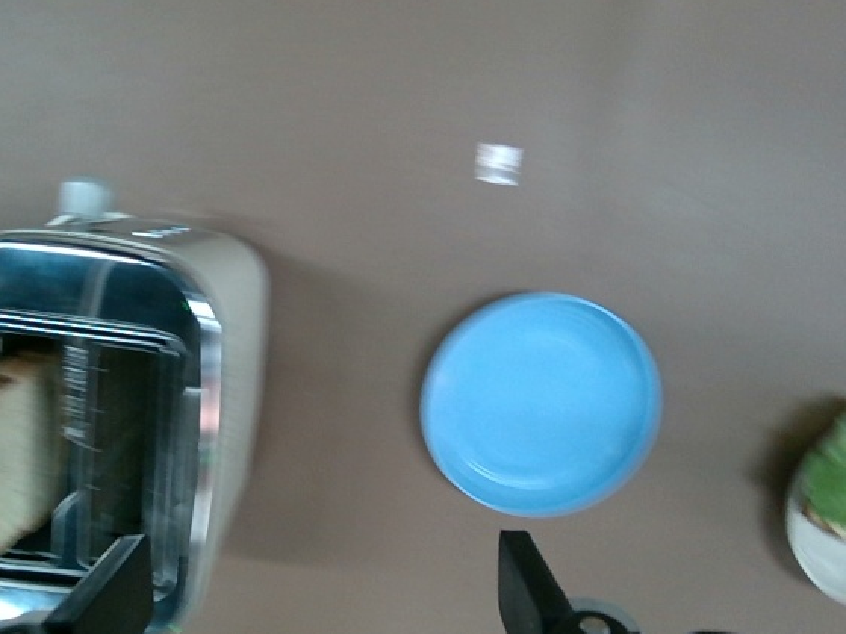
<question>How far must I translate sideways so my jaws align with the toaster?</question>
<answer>left 10.6cm</answer>
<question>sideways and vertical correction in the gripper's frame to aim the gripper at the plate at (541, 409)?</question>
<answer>right 16.3cm, then down 4.3cm</answer>
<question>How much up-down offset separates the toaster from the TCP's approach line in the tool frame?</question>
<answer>up 5.7cm</answer>
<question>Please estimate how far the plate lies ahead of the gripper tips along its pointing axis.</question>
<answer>approximately 34.9cm</answer>
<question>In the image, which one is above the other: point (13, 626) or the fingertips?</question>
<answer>the fingertips</answer>
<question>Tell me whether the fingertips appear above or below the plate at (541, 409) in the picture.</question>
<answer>below</answer>
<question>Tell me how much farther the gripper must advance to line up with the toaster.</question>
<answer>approximately 15.1cm</answer>
